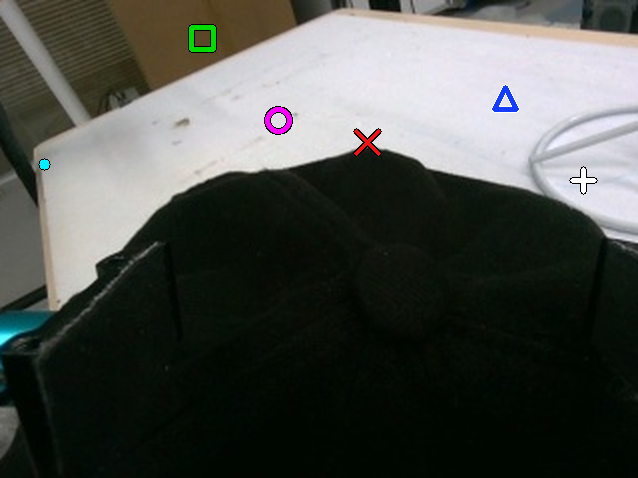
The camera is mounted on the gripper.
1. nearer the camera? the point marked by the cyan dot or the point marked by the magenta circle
the point marked by the magenta circle
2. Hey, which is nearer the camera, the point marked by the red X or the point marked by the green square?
the point marked by the red X
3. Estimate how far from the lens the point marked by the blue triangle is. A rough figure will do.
357 mm
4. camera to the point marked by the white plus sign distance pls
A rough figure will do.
255 mm
